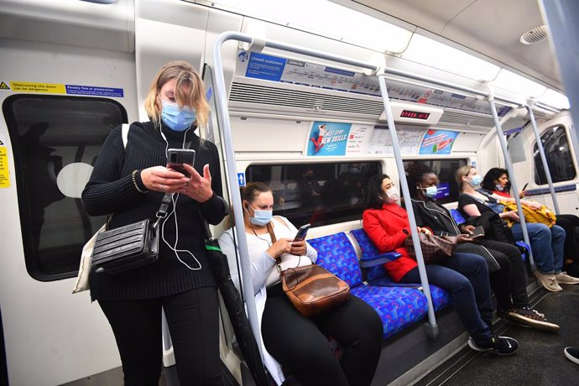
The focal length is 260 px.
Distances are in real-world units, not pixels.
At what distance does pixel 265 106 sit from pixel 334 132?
3.23 ft

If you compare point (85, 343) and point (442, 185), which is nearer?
point (85, 343)

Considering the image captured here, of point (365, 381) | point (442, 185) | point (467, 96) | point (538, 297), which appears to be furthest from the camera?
point (442, 185)

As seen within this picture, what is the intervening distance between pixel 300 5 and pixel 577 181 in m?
6.39

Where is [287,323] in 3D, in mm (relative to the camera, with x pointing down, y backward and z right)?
(756, -1519, -12)

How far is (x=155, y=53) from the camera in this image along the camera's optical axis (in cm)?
193

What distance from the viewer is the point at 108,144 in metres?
1.21

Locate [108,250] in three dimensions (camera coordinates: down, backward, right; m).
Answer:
(0.22, -1.02, -0.70)

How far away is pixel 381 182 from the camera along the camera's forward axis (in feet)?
9.64

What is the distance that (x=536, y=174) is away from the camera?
18.5 feet

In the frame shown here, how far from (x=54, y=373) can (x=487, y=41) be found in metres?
5.30

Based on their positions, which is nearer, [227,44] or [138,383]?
[138,383]

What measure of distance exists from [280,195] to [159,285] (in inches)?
72.8

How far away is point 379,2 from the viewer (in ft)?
7.26

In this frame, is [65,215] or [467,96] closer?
[65,215]

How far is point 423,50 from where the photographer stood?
2.93 meters

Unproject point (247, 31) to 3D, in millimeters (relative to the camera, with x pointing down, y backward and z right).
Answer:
(-1264, -2051, -325)

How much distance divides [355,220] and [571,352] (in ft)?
6.93

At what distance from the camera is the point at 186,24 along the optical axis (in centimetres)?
192

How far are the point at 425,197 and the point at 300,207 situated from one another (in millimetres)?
1563

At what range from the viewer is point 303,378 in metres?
1.36

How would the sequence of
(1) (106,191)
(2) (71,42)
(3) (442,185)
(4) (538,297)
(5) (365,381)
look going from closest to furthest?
1. (1) (106,191)
2. (5) (365,381)
3. (2) (71,42)
4. (4) (538,297)
5. (3) (442,185)

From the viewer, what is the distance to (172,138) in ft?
4.33
